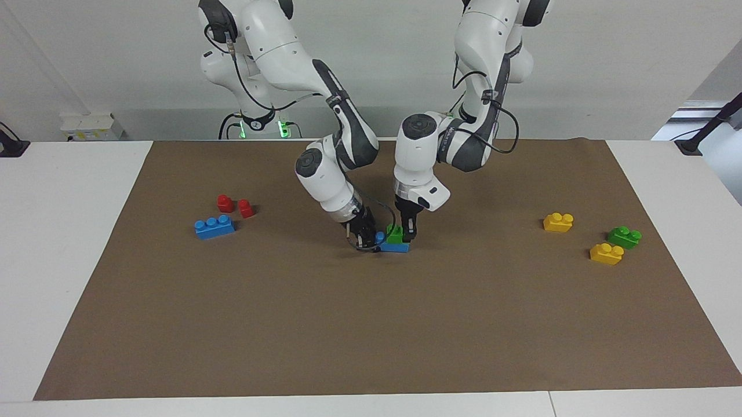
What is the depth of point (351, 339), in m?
0.850
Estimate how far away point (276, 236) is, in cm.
101.3
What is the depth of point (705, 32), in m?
1.650
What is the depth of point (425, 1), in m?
1.483
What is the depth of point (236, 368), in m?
0.809
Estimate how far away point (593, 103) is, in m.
1.942
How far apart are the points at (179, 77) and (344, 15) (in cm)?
85.2
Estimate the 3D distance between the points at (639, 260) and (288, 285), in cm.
96.8
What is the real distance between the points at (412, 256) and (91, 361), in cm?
80.0
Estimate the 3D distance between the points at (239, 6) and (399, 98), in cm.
120.4
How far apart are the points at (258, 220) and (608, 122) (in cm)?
206.3
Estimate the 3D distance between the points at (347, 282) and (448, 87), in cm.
130.9
